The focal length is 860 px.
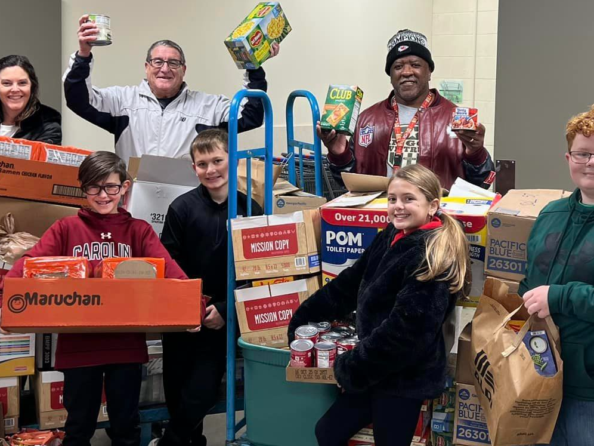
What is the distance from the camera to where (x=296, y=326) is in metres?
2.91

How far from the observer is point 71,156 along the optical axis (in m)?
3.34

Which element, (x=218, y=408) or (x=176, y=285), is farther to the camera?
(x=218, y=408)

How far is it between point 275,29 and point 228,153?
0.76 meters

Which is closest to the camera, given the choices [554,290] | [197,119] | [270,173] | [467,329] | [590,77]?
[554,290]

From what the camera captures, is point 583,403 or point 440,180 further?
point 440,180

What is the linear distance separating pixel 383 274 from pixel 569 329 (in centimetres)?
59

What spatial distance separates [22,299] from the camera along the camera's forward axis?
107 inches

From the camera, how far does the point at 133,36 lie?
6206 mm

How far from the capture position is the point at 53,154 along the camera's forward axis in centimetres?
330

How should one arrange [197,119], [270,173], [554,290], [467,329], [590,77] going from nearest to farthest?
[554,290], [467,329], [270,173], [197,119], [590,77]

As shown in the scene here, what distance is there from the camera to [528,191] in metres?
2.94

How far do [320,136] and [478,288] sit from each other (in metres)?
1.16

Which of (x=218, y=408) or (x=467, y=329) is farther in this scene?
(x=218, y=408)

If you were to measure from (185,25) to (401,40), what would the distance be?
3086 millimetres

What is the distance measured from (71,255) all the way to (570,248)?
1680 millimetres

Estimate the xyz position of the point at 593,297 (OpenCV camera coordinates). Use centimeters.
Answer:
(75, 19, 216)

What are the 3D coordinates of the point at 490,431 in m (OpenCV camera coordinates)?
(0.53, 0.57, 2.35)

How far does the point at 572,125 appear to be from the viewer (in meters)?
2.29

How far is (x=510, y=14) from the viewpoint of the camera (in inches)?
198

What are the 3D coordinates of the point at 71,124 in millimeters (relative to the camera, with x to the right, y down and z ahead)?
(-1535, -670, 5941)

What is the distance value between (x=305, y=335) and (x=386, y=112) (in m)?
1.41

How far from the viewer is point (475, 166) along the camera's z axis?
11.9ft
